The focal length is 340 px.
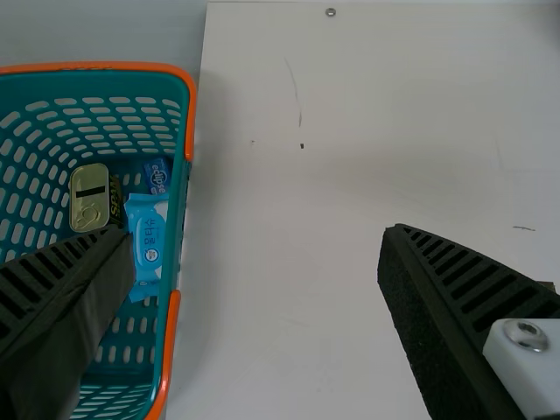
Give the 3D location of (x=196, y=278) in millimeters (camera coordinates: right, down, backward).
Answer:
(-86, 76, -349)

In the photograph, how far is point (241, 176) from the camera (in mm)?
385

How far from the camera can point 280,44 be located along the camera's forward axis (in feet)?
1.460

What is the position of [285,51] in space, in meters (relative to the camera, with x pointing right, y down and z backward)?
(0.007, -0.199, -0.441)

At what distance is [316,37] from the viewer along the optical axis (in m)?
0.448

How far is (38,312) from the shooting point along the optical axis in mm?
73

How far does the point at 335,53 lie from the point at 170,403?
17.16 inches

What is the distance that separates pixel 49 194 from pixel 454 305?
53.1 centimetres

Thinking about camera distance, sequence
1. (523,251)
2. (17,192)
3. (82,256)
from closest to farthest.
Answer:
(82,256), (523,251), (17,192)

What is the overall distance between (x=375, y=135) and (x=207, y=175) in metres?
0.201

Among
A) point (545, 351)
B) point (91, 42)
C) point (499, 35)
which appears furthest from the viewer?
point (91, 42)

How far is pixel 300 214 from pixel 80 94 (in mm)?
306

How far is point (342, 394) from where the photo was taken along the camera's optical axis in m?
0.314

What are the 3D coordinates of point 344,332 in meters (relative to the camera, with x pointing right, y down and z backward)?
(0.063, 0.124, -0.332)

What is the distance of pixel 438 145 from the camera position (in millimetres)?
397

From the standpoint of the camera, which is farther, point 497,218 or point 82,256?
point 497,218

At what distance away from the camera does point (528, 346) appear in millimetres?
61

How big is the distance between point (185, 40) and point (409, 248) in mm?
533

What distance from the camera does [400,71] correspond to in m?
0.431

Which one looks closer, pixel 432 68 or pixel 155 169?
pixel 432 68

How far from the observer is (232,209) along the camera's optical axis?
1.223 feet

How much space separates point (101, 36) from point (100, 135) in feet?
0.522

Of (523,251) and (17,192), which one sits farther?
(17,192)
